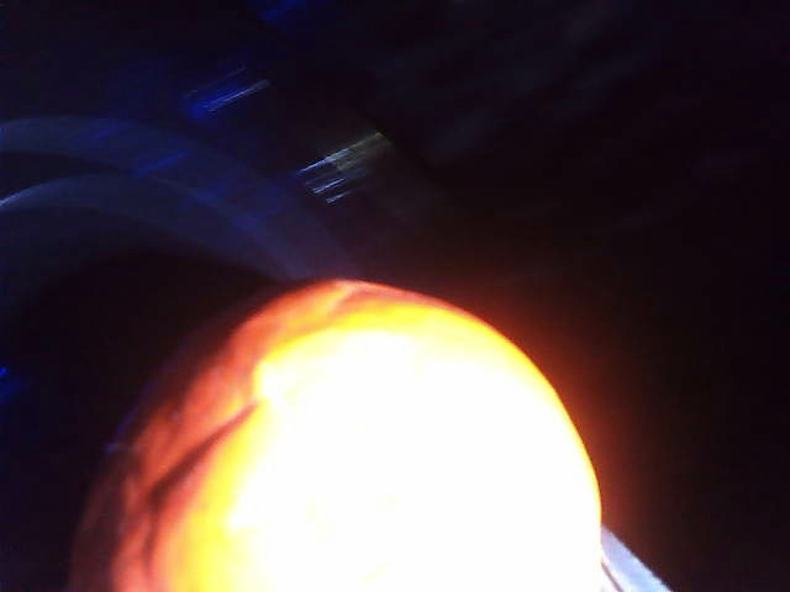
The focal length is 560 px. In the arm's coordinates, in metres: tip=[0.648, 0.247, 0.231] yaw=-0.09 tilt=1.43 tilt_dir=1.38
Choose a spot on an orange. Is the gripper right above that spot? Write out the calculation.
Orange: pixel (359, 458)
Spot straight below the gripper: (349, 512)
Error right in the picture ~ -0.005 m
Error up in the picture ~ 0.004 m
Picture right, in the arm's axes = (cos(yaw), sin(yaw)) = (cos(-0.09), sin(-0.09)) = (0.996, -0.090)
Picture up, in the arm's axes = (-sin(yaw), cos(yaw)) = (0.090, 0.996)
Move = error right * picture right + error up * picture up = -0.005 * (0.996, -0.090) + 0.004 * (0.090, 0.996) = (-0.005, 0.004) m
Target = tip + move = (0.648, 0.247) + (-0.005, 0.004) = (0.643, 0.251) m
Length of the move = sqrt((-0.005)**2 + 0.004**2) = 0.006 m
Lined up (within 0.02 m)? 0.006 < 0.02, so yes
